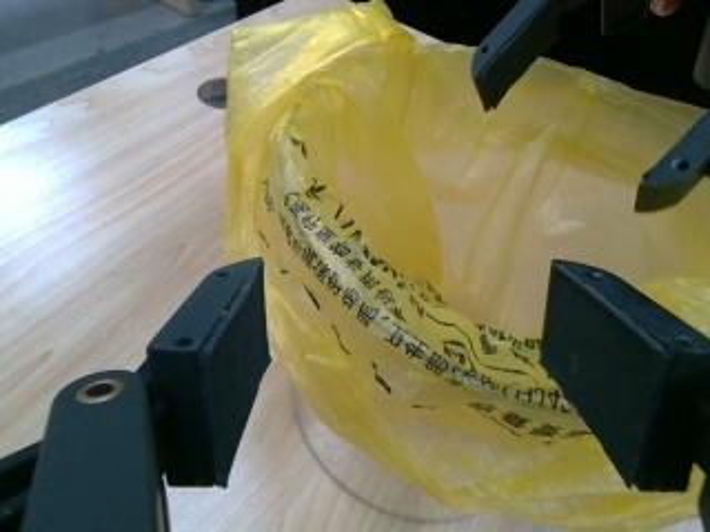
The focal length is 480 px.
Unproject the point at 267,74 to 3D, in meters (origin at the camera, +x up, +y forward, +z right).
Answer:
(0.065, 0.165, -0.030)

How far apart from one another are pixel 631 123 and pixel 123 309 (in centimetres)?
27.8

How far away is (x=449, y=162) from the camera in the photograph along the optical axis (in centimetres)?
22.4

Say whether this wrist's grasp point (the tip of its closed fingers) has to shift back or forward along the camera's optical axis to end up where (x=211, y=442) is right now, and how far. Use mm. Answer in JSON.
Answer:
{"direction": "back", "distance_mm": 42}

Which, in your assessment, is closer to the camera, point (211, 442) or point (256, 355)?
point (211, 442)

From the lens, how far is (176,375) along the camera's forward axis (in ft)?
0.231

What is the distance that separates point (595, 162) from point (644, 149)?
20 mm

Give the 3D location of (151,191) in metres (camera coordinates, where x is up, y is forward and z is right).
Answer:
(0.053, 0.343, -0.144)

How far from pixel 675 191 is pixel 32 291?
31.8cm

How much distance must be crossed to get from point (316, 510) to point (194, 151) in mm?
275

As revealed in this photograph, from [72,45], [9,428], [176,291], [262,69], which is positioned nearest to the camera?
[262,69]

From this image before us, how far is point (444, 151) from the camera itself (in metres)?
0.221

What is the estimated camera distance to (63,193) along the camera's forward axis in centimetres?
33.1

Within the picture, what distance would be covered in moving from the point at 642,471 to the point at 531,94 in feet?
0.592

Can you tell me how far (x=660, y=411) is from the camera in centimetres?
6.6

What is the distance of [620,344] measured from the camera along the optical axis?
0.073 meters

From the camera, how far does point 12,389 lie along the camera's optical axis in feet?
0.803

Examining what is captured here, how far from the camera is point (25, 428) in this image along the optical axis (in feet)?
0.768

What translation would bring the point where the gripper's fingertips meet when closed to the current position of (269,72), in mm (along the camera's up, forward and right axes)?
(74, 52, -41)

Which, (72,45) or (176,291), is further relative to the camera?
(72,45)

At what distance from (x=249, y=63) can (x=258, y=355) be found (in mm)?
115

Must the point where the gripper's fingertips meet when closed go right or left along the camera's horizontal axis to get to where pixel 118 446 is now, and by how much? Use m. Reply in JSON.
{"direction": "left", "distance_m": 0.040}

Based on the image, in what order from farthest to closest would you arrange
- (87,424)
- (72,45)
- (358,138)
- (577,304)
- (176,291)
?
(72,45) → (176,291) → (358,138) → (577,304) → (87,424)

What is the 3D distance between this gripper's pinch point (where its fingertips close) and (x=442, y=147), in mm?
127

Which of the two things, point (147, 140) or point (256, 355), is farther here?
point (147, 140)

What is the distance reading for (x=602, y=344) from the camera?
77 millimetres

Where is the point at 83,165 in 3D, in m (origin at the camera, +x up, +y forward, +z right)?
(0.073, 0.351, -0.197)
